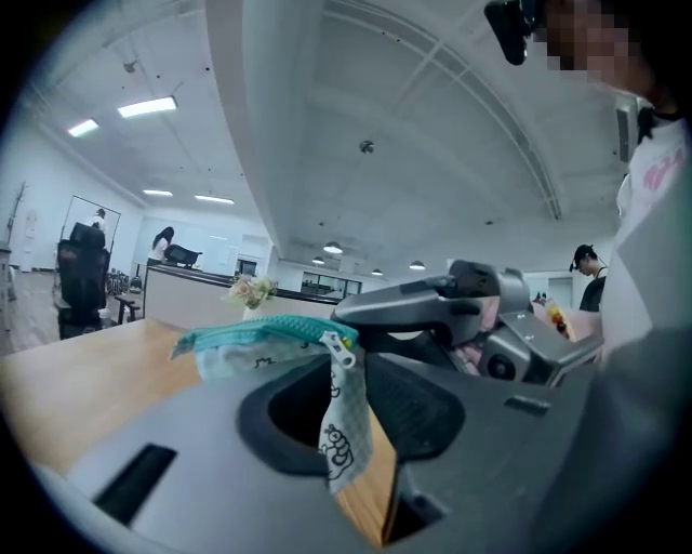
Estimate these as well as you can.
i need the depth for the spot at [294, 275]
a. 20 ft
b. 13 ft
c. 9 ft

a.

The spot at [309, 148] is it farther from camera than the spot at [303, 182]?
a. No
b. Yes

a.

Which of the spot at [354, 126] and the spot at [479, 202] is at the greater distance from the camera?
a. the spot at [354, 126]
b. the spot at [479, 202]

b.

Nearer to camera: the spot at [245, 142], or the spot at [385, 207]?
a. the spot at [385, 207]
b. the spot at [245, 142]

b.

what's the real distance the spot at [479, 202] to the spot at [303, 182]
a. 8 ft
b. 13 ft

b.

